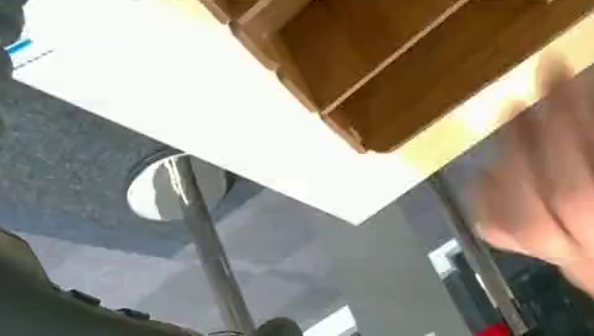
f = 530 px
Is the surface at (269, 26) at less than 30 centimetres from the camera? yes
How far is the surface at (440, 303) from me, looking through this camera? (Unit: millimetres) 1028 millimetres
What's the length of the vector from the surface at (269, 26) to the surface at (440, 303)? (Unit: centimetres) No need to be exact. 90 centimetres
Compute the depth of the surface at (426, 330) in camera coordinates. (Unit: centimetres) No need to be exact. 101 centimetres
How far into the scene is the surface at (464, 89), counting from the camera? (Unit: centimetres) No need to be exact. 23 centimetres
